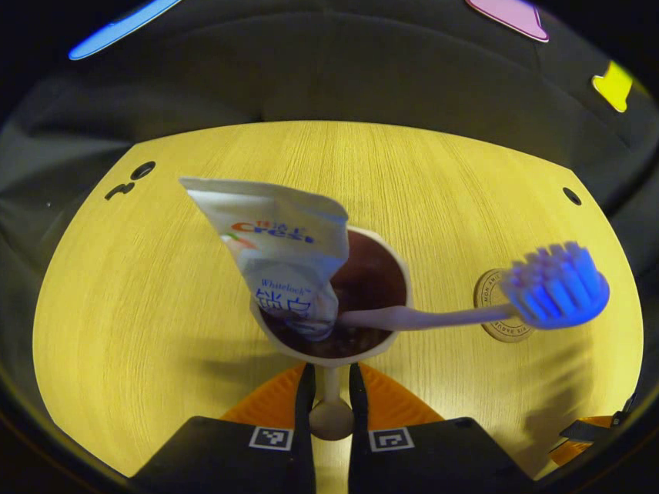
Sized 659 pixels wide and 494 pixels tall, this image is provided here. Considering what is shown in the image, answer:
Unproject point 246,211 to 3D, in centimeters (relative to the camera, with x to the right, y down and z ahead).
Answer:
(-2.3, -1.2, 6.6)

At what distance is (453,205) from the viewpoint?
0.281 metres

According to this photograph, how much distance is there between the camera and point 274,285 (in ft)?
0.295

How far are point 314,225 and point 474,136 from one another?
1.515ft

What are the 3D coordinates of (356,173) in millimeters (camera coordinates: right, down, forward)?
(35, -110, 309)

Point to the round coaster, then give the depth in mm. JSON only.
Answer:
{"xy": [488, 294], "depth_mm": 212}

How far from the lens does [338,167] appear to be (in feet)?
1.035

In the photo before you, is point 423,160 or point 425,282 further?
point 423,160

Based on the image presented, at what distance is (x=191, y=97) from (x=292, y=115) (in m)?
0.187

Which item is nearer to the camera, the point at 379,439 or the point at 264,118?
the point at 379,439

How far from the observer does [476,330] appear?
0.192 m

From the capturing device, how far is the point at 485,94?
25.3cm

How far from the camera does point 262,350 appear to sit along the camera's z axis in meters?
0.184

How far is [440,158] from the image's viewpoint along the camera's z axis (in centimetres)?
33.7

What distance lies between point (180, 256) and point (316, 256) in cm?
22.2

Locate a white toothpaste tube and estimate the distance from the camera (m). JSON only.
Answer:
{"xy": [282, 252], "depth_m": 0.078}

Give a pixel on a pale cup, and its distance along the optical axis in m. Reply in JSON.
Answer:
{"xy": [399, 276], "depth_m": 0.124}

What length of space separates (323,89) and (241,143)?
6.39 inches

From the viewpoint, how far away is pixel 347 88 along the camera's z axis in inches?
11.77

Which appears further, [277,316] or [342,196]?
[342,196]
